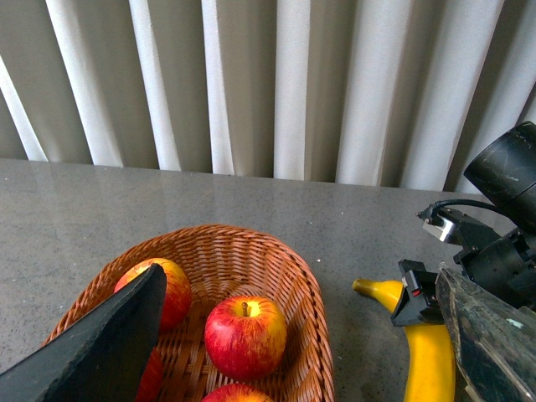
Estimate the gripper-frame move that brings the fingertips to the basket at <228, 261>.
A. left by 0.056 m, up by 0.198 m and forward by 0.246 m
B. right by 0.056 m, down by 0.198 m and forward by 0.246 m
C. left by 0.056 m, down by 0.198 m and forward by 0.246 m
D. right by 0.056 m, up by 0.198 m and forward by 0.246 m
C
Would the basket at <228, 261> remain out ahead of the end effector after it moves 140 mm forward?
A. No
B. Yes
B
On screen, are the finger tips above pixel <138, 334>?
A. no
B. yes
B
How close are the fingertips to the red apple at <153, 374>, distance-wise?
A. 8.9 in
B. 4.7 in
A
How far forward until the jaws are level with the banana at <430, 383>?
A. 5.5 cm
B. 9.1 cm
B
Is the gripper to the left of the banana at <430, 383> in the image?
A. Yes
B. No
A
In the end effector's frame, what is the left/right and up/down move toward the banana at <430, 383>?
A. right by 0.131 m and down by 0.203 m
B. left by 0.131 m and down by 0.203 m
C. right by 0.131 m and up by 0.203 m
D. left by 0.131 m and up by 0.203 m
A
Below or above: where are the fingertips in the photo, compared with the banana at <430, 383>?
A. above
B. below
A
